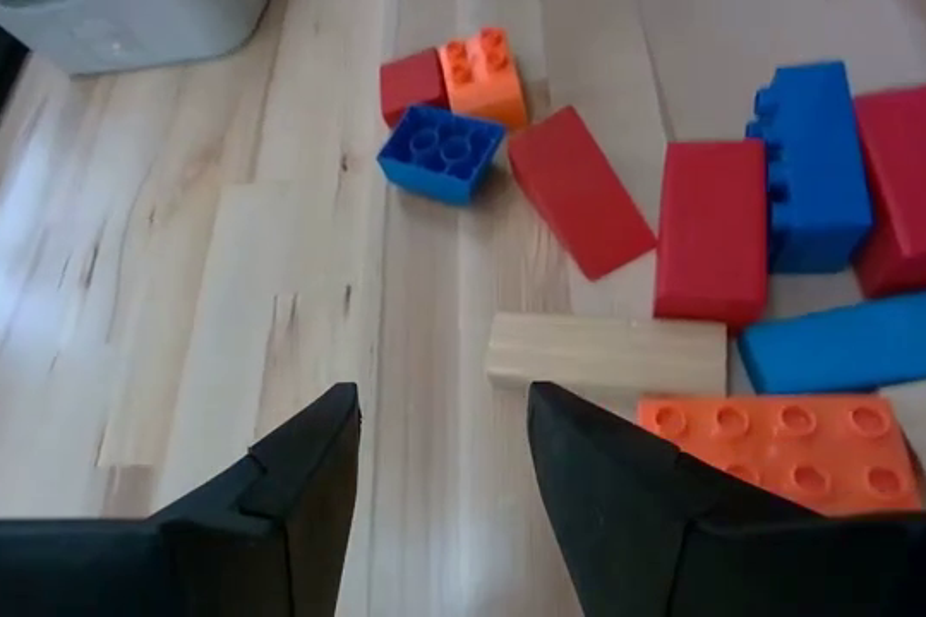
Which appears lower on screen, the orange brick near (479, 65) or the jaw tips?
The jaw tips are lower in the camera image.
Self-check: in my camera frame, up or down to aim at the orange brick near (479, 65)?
Looks like up.
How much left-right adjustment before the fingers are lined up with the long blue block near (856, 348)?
Around 12.6 cm to the right.
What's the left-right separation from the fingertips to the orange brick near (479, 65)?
2.9 cm to the right, approximately.
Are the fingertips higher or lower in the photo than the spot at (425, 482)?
In the photo, the fingertips appear higher than the spot at (425, 482).
